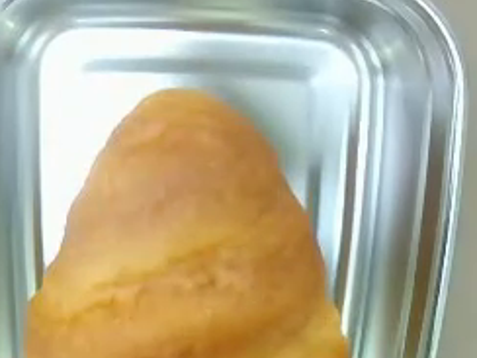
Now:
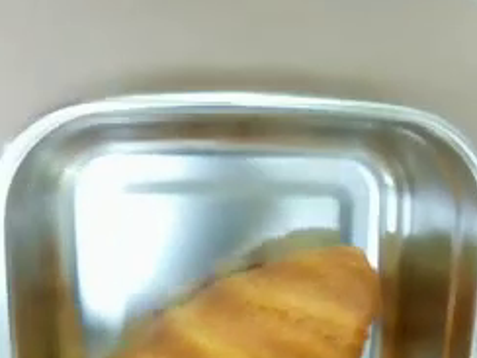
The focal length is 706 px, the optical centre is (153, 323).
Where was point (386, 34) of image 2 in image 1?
out of view
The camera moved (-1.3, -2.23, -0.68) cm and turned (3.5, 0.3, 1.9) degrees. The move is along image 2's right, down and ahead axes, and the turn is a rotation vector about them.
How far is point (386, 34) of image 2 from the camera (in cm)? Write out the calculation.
Match in image 1: out of view, so can't triangulate
Depth by eye ≈ 19.8 cm
